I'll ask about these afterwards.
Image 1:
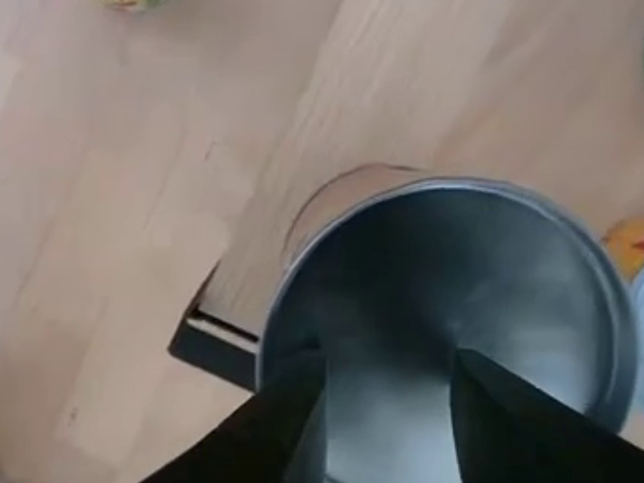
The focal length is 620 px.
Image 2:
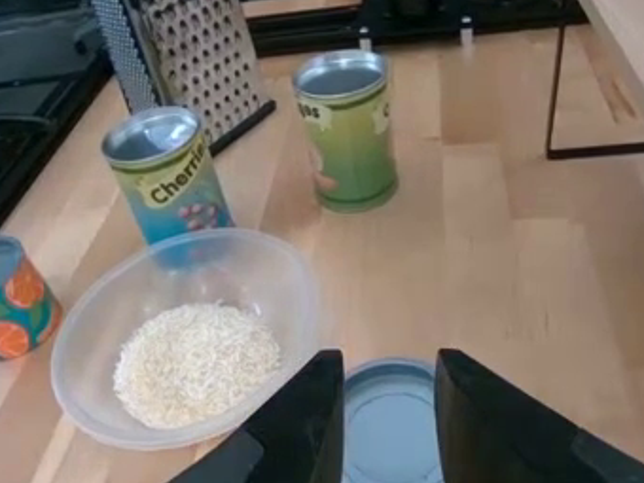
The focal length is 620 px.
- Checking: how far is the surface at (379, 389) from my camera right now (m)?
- 0.257 meters
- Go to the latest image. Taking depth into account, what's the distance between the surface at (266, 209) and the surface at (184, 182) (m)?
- 0.091 meters
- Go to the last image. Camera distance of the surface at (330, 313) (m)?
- 0.400 meters
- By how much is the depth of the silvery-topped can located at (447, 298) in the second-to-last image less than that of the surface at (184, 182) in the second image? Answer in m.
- 0.300 meters
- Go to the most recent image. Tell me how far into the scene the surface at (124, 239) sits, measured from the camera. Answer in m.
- 0.500 meters
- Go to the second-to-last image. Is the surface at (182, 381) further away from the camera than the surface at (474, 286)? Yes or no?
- Yes
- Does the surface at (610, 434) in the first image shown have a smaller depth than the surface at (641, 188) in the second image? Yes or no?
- Yes
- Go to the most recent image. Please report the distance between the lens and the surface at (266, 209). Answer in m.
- 0.496 meters
